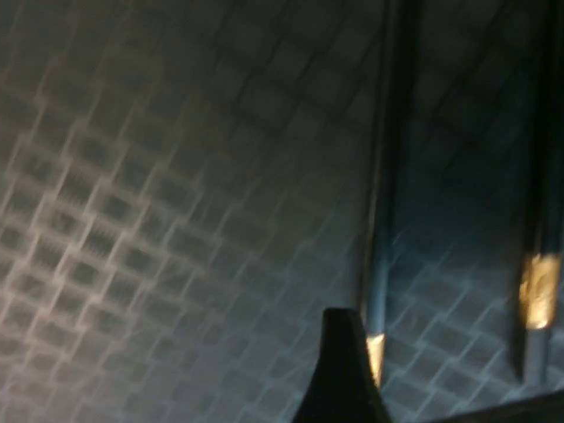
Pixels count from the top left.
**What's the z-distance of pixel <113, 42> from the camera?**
13.0 centimetres

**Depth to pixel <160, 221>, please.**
14.4 centimetres

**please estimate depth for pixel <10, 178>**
13.9 centimetres

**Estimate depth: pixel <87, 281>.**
14.9 centimetres

